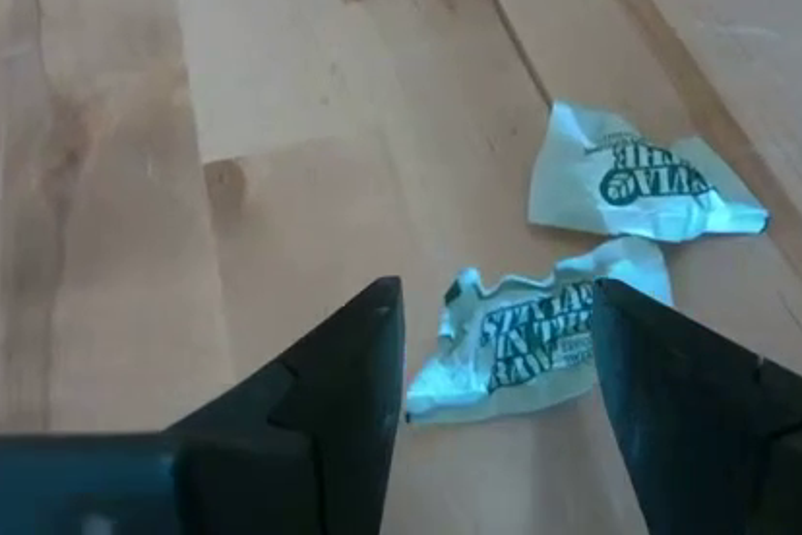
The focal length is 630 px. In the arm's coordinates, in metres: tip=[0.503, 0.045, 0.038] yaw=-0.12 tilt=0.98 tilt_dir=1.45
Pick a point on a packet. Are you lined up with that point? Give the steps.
Packet: at (500, 340)
Going straight down, the gripper lands at: (496, 340)
Offset right in the image: about 0.001 m
Offset up in the image: about 0.000 m
Image right, in the arm's axes = (cos(yaw), sin(yaw)) = (cos(-0.12), sin(-0.12)) = (0.993, -0.120)
Image up, in the arm's axes = (-sin(yaw), cos(yaw)) = (0.120, 0.993)
Move = offset right * image right + offset up * image up = 0.001 * (0.993, -0.120) + 0.000 * (0.120, 0.993) = (0.001, 0.000) m
Target = tip + move = (0.503, 0.045) + (0.001, 0.000) = (0.504, 0.045) m
Length of the move = sqrt(0.001^2 + 0.000^2) = 0.001 m
Lined up (within 0.02 m)? 0.001 < 0.02, so yes
